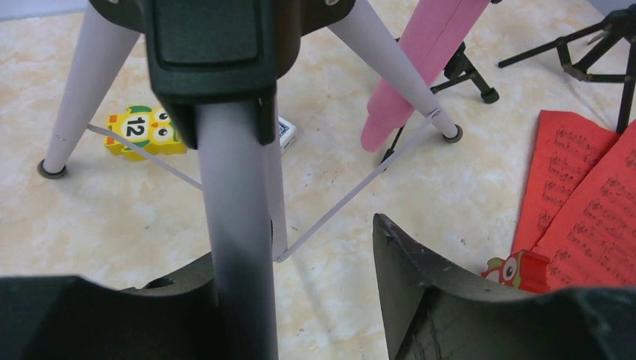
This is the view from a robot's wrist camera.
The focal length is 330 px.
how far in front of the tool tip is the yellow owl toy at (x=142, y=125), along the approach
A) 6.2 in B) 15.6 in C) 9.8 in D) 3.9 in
A) 6.2 in
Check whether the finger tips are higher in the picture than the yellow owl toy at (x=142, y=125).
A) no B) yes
A) no
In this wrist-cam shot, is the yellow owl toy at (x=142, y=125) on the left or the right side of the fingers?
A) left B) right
A) left
